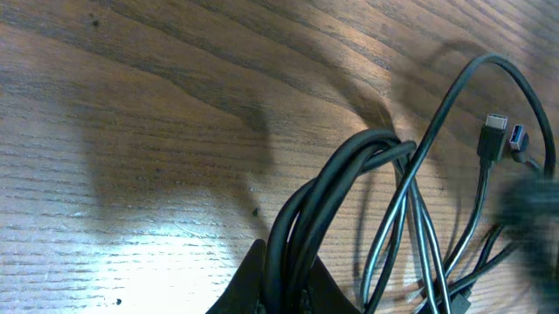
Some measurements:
> Before I go further, how long is the small usb plug at (493, 132)?
0.031 meters.
> Where along the depth axis is the small usb plug at (493, 132), counting from the camera?
0.169 meters.
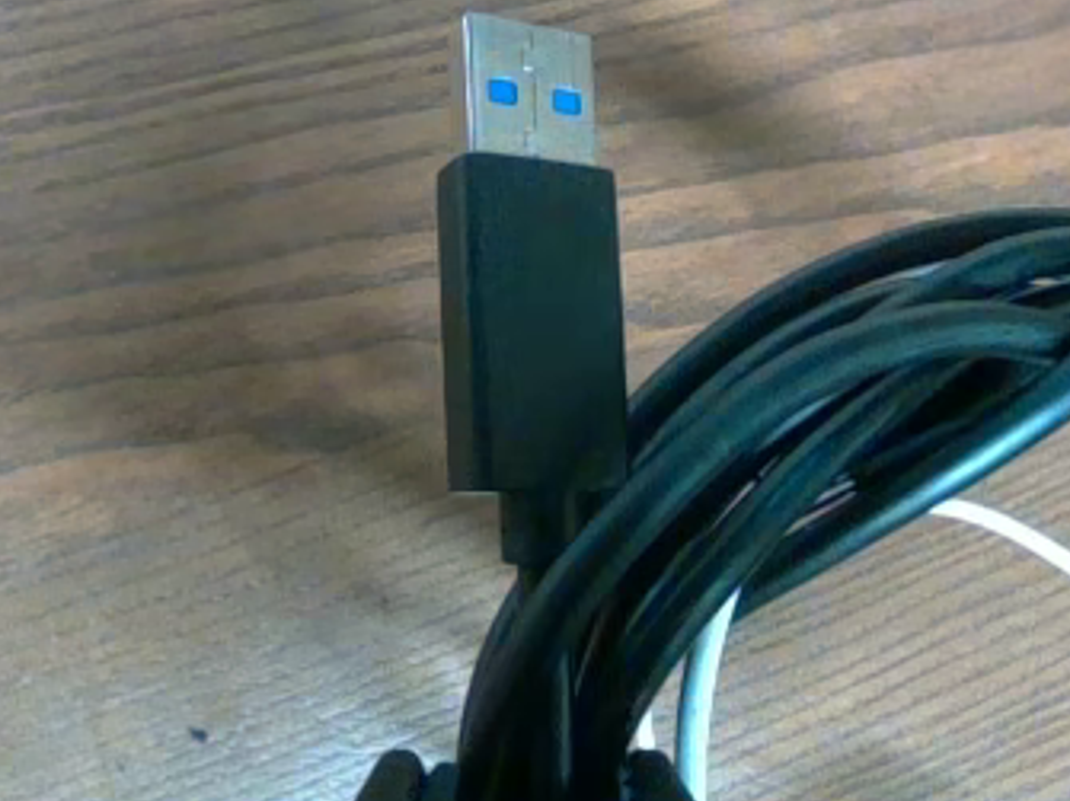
> Before I go further, how long is the black USB plug at (528, 193)?
0.053 meters.
> Where along the depth axis is the black USB plug at (528, 193), counting from the camera?
0.097 meters.
